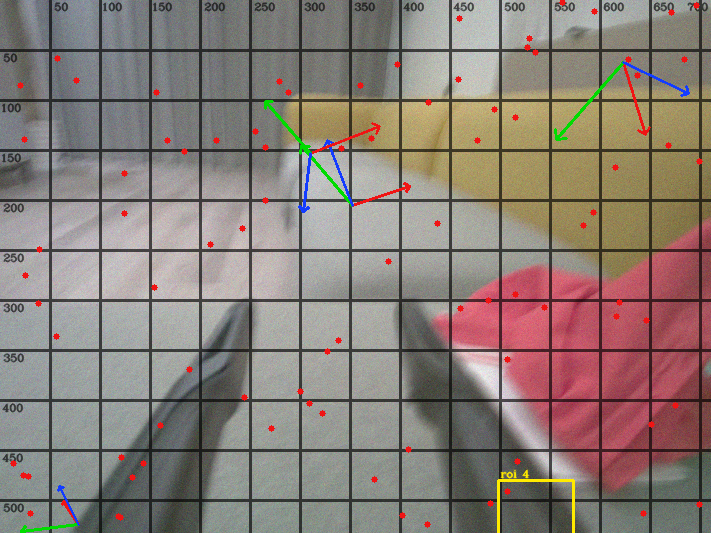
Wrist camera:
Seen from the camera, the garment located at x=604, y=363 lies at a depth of 22.8 centimetres.
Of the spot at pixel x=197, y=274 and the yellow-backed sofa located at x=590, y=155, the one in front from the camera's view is the yellow-backed sofa located at x=590, y=155.
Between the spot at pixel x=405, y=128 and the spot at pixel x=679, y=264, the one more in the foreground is the spot at pixel x=679, y=264.
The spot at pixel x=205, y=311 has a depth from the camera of 35.8 centimetres.
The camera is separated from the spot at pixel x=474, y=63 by 191.4 centimetres.
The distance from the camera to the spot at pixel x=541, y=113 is 102.4 centimetres.
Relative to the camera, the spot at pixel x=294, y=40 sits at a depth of 309.2 centimetres.
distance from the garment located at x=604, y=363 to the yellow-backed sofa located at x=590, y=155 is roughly 76.2 centimetres
